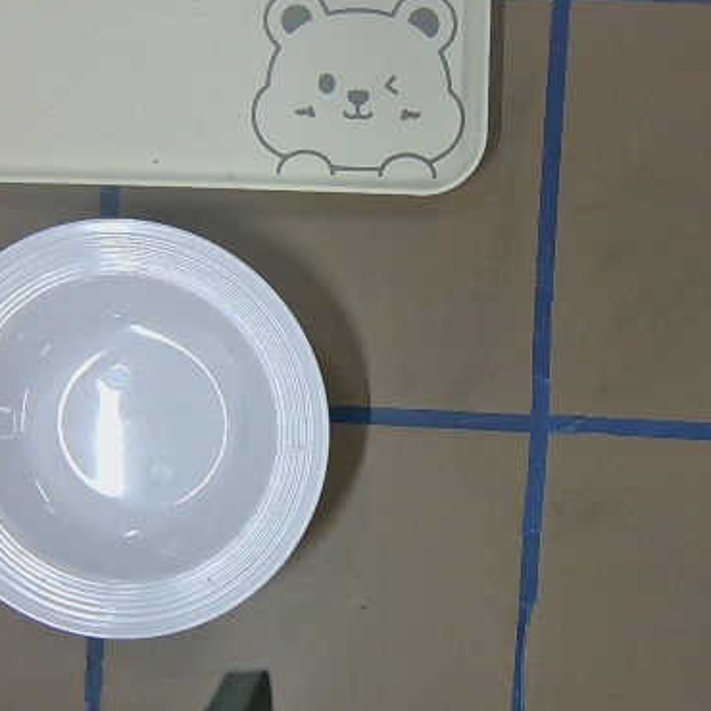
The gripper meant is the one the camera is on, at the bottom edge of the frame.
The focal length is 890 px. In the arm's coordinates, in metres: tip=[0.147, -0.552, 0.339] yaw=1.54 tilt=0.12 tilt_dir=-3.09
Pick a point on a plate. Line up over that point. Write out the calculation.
Plate: at (120, 406)
Going straight down, the gripper lands at: (503, 472)
Offset right in the picture ≈ -0.213 m
Offset up in the picture ≈ 0.041 m
Picture right, in the arm's axes = (cos(yaw), sin(yaw)) = (cos(1.54), sin(1.54)) = (0.031, 1.000)
Picture up, in the arm's axes = (-sin(yaw), cos(yaw)) = (-1.000, 0.031)
Move = offset right * picture right + offset up * picture up = -0.213 * (0.031, 1.000) + 0.041 * (-1.000, 0.031) = (-0.048, -0.212) m
Goal = tip + move = (0.147, -0.552) + (-0.048, -0.212) = (0.099, -0.764) m
Distance to move = sqrt((-0.048)^2 + (-0.212)^2) = 0.217 m
Lined up to begin with (within 0.02 m)? 0.217 >= 0.02, so no
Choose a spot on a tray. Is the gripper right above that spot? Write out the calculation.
Tray: at (185, 45)
Going straight down, the gripper lands at: (503, 472)
Offset right in the picture ≈ -0.170 m
Offset up in the picture ≈ 0.239 m
Picture right, in the arm's axes = (cos(yaw), sin(yaw)) = (cos(1.54), sin(1.54)) = (0.031, 1.000)
Picture up, in the arm's axes = (-sin(yaw), cos(yaw)) = (-1.000, 0.031)
Move = offset right * picture right + offset up * picture up = -0.170 * (0.031, 1.000) + 0.239 * (-1.000, 0.031) = (-0.244, -0.163) m
Goal = tip + move = (0.147, -0.552) + (-0.244, -0.163) = (-0.097, -0.715) m
Distance to move = sqrt((-0.244)^2 + (-0.163)^2) = 0.293 m
Lined up (within 0.02 m)? 0.293 >= 0.02, so no
